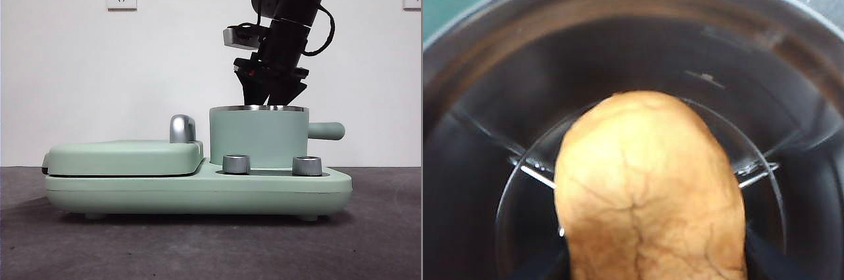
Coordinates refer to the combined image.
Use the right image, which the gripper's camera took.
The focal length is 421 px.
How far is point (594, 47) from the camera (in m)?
0.125
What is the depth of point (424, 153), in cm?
11.9
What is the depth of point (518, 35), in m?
0.113
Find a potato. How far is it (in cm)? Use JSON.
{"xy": [653, 228], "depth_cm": 10.5}
